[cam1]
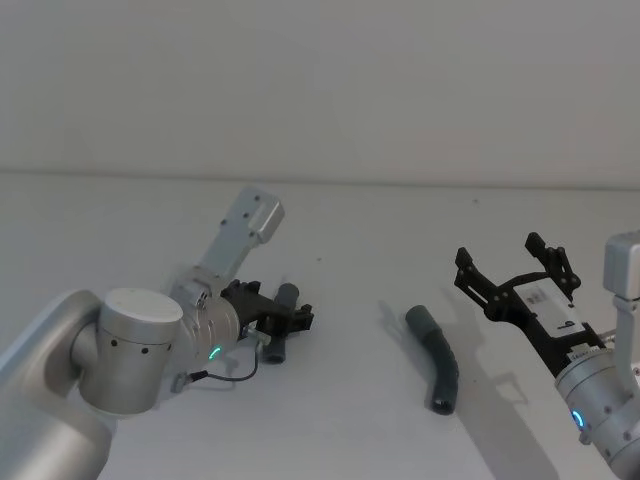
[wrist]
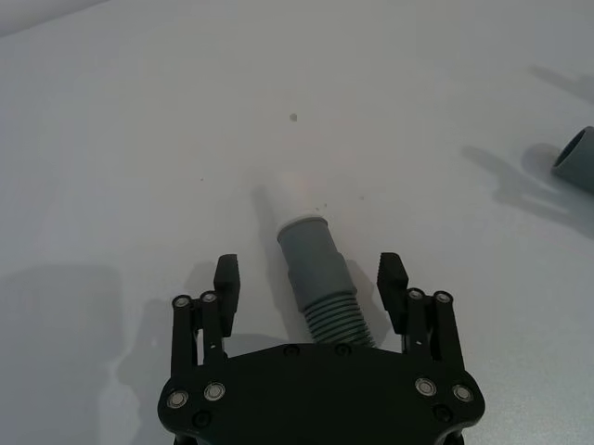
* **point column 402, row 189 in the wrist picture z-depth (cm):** 18.6
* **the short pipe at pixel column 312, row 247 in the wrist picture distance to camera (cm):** 15.7
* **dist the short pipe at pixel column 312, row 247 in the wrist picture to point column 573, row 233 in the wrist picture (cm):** 13.7
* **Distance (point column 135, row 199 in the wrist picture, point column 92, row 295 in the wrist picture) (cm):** 5.0
